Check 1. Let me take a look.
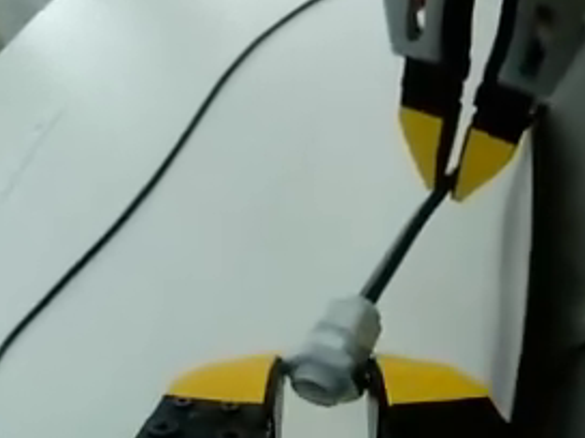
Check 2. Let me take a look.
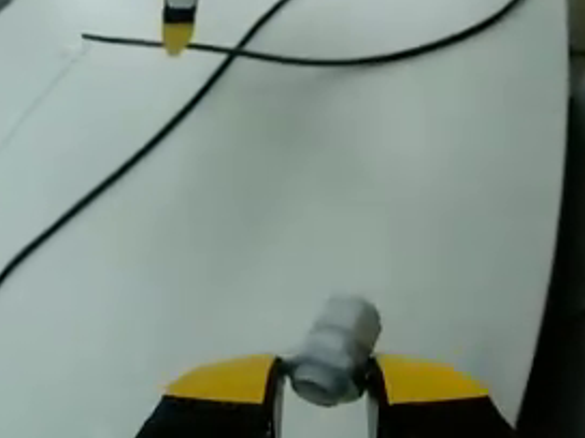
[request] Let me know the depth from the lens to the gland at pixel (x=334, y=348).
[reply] approx. 12.0 cm
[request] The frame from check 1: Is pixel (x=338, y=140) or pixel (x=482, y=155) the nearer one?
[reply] pixel (x=482, y=155)
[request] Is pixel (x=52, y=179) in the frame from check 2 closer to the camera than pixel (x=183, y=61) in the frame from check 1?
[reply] yes
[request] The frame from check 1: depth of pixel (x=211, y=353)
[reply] approx. 27.3 cm
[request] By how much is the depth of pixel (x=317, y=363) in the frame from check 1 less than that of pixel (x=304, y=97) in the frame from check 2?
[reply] 22.7 cm
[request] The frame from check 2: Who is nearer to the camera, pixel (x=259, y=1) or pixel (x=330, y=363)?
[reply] pixel (x=330, y=363)
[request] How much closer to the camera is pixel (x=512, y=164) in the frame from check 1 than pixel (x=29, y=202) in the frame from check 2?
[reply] 11.7 cm
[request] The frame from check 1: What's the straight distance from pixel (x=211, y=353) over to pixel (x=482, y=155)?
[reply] approx. 19.5 cm
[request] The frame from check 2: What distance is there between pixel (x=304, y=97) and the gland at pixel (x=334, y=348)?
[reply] approx. 25.8 cm
